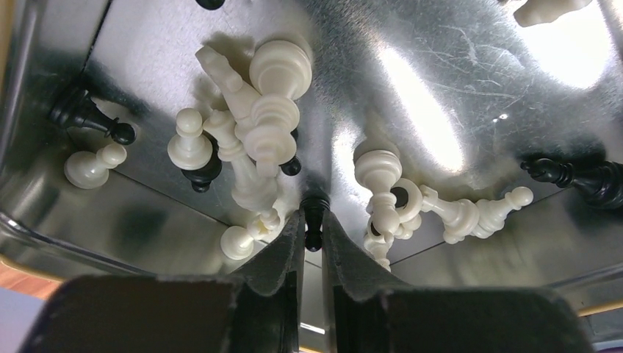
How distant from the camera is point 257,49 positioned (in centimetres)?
10.2

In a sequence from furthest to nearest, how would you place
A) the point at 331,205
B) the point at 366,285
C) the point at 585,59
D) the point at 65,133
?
the point at 331,205, the point at 65,133, the point at 585,59, the point at 366,285

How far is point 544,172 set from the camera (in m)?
0.13

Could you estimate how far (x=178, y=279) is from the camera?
0.04m

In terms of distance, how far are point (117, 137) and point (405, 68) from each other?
0.10 metres

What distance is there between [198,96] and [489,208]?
0.13 metres

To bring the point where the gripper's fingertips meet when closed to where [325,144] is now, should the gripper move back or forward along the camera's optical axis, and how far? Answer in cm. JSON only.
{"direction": "back", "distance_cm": 1.9}

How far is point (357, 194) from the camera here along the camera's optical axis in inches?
5.94

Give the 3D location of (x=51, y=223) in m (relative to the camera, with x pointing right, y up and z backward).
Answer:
(-0.095, -0.016, -0.113)

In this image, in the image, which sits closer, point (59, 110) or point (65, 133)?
point (59, 110)

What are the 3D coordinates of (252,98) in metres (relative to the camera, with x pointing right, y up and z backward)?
(-0.020, 0.025, -0.098)

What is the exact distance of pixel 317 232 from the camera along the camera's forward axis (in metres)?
0.14

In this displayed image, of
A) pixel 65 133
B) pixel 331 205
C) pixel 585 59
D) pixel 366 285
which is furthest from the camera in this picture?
pixel 331 205

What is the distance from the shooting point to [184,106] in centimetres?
11.7

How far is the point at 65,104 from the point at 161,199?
60 millimetres

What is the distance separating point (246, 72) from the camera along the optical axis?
10.6cm

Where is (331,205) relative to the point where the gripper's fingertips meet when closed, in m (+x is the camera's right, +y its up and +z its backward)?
(0.008, 0.005, -0.007)

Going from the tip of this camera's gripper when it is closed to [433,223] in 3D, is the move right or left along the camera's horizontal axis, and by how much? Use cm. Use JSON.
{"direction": "right", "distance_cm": 6.3}

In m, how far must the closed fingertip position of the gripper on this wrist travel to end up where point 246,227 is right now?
0.04

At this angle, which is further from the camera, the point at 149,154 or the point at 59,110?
the point at 149,154

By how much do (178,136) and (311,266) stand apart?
113mm

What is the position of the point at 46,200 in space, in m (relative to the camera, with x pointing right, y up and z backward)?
(-0.097, -0.007, -0.112)

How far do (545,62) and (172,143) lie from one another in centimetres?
13.0

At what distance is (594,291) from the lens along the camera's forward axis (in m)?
0.12

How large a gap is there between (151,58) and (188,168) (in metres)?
0.04

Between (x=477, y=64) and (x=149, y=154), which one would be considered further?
(x=149, y=154)

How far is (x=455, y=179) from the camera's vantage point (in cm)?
14.3
